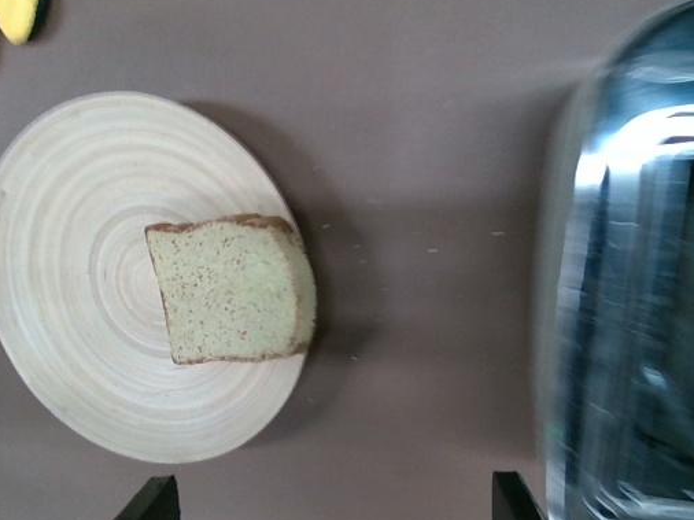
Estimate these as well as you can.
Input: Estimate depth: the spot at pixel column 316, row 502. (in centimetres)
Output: 46.7 cm
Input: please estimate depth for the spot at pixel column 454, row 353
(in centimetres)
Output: 40.6 cm
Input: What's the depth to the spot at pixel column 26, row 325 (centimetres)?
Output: 49.1 cm
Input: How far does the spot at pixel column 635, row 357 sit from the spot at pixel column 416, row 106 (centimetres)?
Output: 24.1 cm
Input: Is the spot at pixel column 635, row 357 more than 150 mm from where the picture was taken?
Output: yes
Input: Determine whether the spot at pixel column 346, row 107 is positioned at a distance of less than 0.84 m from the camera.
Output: yes
